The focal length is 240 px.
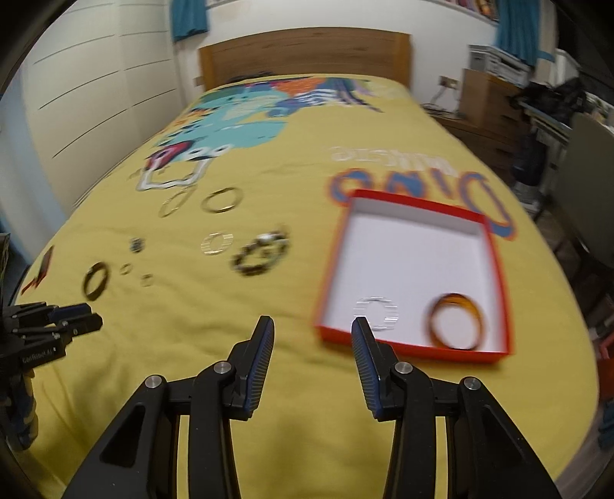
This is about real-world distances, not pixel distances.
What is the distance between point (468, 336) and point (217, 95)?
65.08 inches

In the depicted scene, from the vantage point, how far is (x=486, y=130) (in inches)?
43.19

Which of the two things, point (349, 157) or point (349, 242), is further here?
point (349, 157)

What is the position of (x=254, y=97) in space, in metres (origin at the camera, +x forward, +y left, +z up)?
(1.048, 0.320, 0.910)

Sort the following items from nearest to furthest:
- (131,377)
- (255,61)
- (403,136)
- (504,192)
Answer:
(131,377) → (504,192) → (403,136) → (255,61)

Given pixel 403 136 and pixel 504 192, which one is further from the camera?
pixel 403 136

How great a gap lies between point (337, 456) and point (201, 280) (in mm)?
246

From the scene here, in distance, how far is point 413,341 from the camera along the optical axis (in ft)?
0.707

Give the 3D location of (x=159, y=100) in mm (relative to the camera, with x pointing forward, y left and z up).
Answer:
(1191, 1153, 1223)

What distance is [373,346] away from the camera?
0.090 metres

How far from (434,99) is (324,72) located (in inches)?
34.10

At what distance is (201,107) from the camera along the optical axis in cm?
108.1

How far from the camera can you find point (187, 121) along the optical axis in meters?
0.903

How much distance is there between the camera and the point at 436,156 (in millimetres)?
492

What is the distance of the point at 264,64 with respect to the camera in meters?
1.251

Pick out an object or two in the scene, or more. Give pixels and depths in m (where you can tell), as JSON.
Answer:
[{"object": "amber bangle", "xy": [454, 322]}, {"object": "clear ring", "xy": [378, 313]}, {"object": "red box", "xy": [422, 262], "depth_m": 0.276}]

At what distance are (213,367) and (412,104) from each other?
1.376 meters

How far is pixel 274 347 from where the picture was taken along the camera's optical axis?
219 mm
